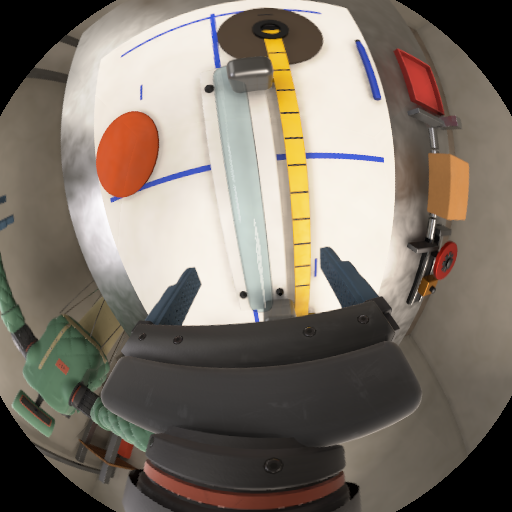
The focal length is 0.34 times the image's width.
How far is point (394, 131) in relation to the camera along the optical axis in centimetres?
20.3

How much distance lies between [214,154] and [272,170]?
9.1 cm

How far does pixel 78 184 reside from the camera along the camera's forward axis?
258 millimetres

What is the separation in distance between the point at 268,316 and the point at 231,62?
15.37 inches

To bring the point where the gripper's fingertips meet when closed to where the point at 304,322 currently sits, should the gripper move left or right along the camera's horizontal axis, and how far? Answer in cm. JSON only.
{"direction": "right", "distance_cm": 1.7}

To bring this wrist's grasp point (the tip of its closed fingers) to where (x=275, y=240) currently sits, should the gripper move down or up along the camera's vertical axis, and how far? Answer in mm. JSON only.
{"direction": "up", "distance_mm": 35}

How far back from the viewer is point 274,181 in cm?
24.4

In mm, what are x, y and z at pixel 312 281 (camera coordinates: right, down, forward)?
(112, 50, 333)

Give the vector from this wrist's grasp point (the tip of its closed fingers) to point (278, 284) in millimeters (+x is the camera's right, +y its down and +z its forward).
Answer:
(41, 43, 169)

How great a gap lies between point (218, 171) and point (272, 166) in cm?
8.1

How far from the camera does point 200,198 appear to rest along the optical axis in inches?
10.69

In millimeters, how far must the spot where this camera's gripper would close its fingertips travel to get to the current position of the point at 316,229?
179

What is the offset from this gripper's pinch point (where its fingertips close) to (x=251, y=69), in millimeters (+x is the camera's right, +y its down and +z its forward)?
(-6, -237, -26)

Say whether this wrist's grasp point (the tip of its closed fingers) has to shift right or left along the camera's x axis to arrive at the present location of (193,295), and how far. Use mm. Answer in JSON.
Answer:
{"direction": "left", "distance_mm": 54}

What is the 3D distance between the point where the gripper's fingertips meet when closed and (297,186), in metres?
0.163

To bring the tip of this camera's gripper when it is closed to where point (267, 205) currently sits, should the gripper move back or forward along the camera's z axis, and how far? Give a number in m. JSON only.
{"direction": "forward", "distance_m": 0.108}

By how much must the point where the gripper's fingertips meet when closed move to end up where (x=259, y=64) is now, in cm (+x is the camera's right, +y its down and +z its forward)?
(0.3, -24.4, -3.0)

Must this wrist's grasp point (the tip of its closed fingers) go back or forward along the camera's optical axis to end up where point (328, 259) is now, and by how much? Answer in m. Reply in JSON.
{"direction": "back", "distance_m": 0.030}

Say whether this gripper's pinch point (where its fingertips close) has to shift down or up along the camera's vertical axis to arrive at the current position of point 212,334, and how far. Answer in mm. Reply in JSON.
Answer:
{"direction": "down", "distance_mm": 20}

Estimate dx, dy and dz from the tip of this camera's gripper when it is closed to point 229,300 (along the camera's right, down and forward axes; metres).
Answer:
(-0.057, 0.084, 0.208)
